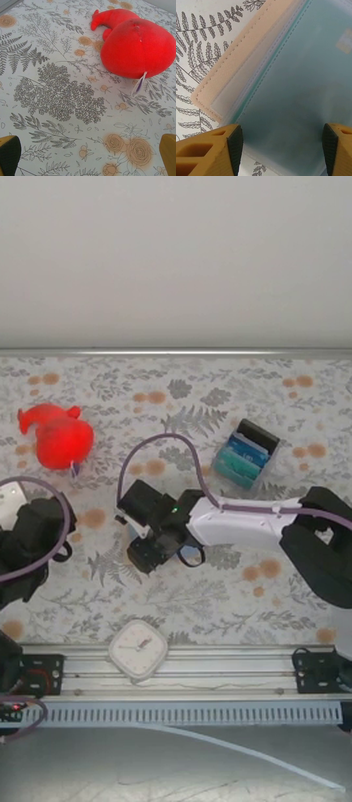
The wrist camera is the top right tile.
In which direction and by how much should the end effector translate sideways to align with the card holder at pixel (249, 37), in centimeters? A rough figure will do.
That's 2 centimeters to the left.
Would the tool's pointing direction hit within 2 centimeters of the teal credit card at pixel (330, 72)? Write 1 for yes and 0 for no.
0
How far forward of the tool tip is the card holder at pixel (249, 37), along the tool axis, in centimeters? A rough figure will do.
Around 3 centimeters forward.
